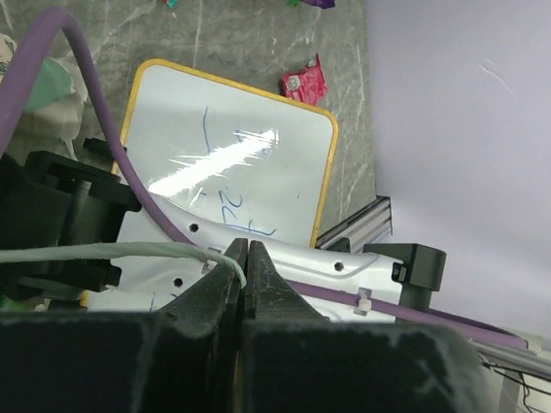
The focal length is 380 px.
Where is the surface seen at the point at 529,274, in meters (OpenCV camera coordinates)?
(0.477, 0.128, 0.721)

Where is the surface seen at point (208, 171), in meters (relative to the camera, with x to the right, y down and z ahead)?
(-0.066, -0.034, 0.370)

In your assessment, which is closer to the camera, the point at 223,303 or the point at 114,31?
the point at 223,303

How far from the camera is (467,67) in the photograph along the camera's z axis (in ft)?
2.200

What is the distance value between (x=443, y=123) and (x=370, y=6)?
26.8cm

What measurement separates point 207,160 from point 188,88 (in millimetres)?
72

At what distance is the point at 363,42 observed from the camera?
0.711m

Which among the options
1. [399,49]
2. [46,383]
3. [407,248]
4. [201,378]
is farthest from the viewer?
[399,49]

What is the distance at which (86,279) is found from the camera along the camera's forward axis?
214mm

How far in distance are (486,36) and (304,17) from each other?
1.041 ft

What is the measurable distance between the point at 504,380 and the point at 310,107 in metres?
0.728

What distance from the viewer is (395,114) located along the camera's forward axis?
786 millimetres

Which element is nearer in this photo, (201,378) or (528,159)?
(201,378)

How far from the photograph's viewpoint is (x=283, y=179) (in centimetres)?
39.2

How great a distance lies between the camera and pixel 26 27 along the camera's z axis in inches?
11.90

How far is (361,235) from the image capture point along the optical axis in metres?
0.778

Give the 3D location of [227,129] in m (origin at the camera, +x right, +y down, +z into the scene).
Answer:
(-0.047, -0.076, 0.376)

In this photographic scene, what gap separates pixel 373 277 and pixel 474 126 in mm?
580

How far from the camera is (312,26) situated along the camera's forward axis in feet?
1.927

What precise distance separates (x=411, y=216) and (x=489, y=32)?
0.378m

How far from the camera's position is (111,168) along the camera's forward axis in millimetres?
360

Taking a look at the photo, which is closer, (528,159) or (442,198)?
(528,159)

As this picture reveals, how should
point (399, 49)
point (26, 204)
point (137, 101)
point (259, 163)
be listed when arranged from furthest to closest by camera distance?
point (399, 49) > point (259, 163) > point (137, 101) > point (26, 204)
